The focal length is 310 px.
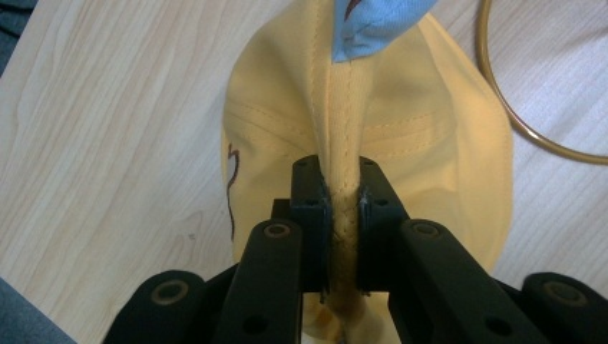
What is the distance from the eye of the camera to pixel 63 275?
0.843ft

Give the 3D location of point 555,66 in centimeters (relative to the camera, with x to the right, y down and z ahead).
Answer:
(14.9, -6.3, 18.3)

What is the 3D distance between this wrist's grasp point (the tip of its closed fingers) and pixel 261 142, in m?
0.06

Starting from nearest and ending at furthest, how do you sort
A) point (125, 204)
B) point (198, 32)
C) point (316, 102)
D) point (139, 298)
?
point (139, 298) → point (316, 102) → point (198, 32) → point (125, 204)

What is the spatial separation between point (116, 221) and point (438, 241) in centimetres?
25.0

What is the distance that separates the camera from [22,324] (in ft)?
3.53

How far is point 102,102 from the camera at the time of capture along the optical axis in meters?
0.23

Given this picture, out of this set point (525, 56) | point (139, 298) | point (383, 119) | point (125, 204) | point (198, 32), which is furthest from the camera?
point (125, 204)

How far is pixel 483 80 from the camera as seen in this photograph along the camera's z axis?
0.18m

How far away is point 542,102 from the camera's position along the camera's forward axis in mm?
185

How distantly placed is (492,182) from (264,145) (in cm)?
13.9

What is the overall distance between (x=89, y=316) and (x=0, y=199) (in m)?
0.12

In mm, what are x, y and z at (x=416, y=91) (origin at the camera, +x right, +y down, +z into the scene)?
(57, -41, 157)

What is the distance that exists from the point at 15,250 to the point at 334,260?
1.022 ft

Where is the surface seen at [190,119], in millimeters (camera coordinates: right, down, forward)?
(-82, -38, 225)

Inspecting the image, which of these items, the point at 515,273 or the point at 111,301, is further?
the point at 111,301

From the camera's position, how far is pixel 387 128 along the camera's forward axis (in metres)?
0.15

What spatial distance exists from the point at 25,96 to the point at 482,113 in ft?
1.10

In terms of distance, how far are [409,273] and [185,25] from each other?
22.4cm

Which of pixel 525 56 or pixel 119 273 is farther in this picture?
pixel 119 273

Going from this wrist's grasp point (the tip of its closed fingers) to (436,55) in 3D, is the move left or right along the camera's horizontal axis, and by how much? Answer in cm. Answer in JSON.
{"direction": "right", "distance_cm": 6.8}

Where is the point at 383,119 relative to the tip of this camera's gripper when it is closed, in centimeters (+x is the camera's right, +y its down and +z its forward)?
(2.8, -3.2, 3.3)

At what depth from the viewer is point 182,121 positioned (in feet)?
0.74

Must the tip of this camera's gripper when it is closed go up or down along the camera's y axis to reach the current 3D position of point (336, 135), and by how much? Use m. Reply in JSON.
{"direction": "up", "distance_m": 0.018}

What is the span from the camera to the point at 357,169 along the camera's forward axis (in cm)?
9.2

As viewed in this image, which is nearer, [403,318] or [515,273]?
[403,318]

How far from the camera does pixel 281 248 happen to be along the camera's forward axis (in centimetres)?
6.8
